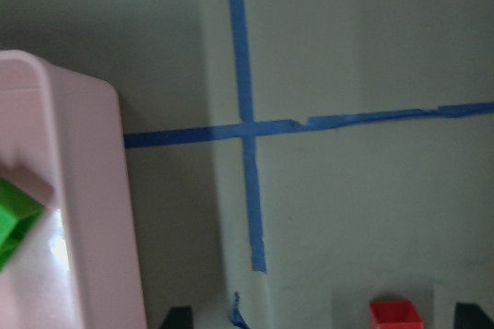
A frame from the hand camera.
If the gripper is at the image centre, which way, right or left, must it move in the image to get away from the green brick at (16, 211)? Right.
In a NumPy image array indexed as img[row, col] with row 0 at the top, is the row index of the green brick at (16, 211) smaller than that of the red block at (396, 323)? Yes.
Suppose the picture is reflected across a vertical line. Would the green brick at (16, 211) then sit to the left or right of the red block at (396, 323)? Right.
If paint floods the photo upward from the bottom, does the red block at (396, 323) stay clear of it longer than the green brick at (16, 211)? No.
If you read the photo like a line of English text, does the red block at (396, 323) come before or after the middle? After.
